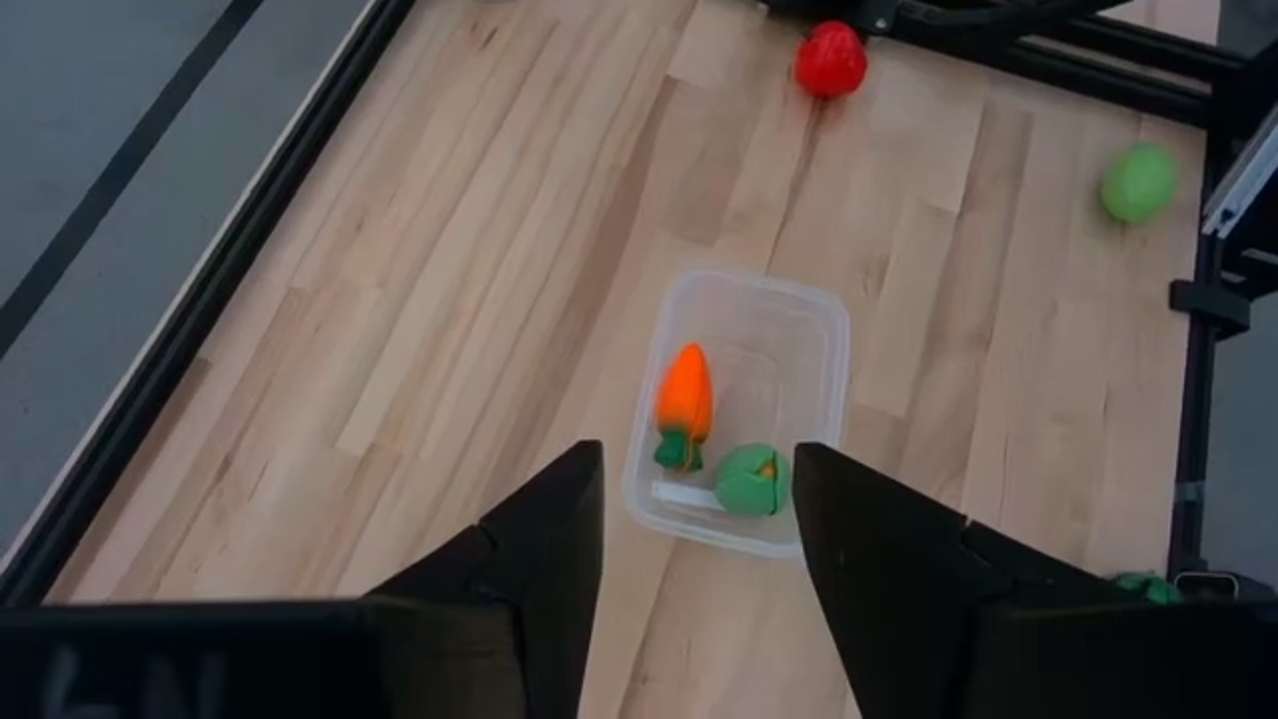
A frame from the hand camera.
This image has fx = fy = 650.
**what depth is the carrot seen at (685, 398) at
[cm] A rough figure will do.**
It's about 44 centimeters away.

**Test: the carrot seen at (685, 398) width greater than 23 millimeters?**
Yep.

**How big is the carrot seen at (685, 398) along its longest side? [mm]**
I'd put the carrot seen at (685, 398) at 84 millimeters.

